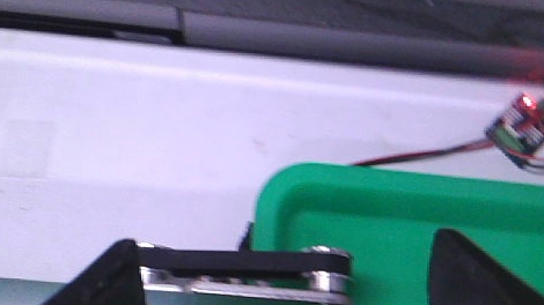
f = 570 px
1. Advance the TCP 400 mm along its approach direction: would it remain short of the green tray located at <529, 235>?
no
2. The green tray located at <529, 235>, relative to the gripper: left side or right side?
right
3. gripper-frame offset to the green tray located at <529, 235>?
right 156 mm, down 129 mm and forward 228 mm
